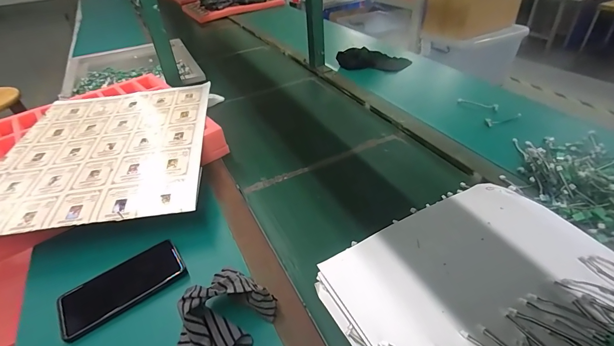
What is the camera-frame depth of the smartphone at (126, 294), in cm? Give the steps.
Edge pixels: (59, 323), (179, 254)
Real span across the line of sight ≈ 19.6 cm
Apparent span = √((179 − 59)² + (323 − 254)²) = 138 px
Focal length ≈ 330 px
Distance = focal length × real span / apparent span = 330 × 19.6 / 138 = 46.9 cm
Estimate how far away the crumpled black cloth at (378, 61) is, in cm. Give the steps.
Edge pixels: (335, 58), (412, 61)
Real span across the line of sight ≈ 25.2 cm
Apparent span = √((412 − 335)² + (61 − 58)²) = 77 px
Distance = focal length × real span / apparent span = 330 × 25.2 / 77 = 108.0 cm
